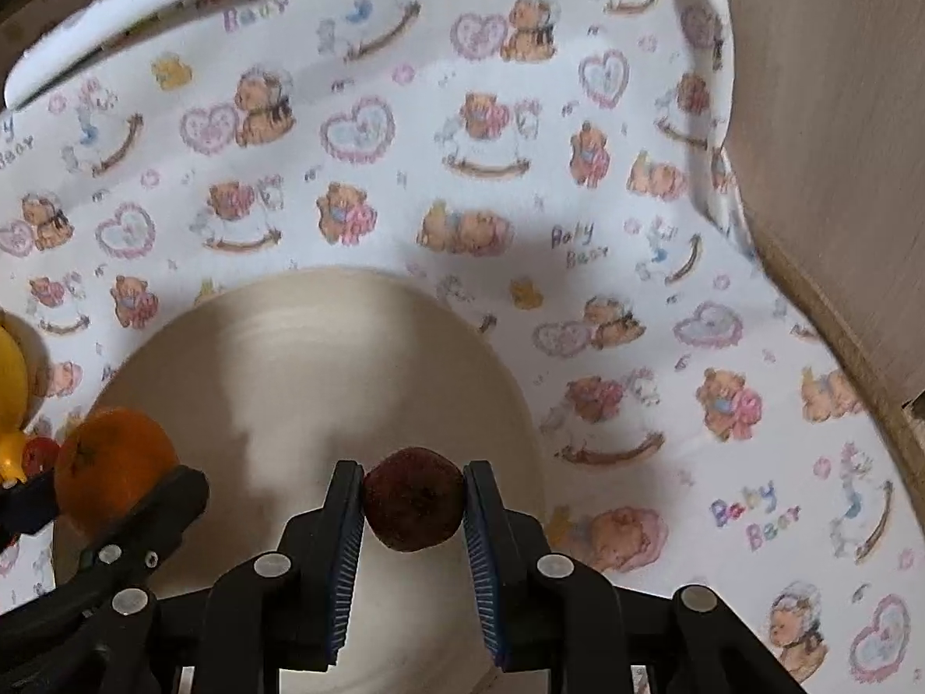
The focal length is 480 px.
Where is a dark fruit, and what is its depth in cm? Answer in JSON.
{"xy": [413, 499], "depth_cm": 11.1}
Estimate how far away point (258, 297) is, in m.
0.201
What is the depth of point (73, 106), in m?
0.152
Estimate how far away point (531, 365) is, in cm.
20.8
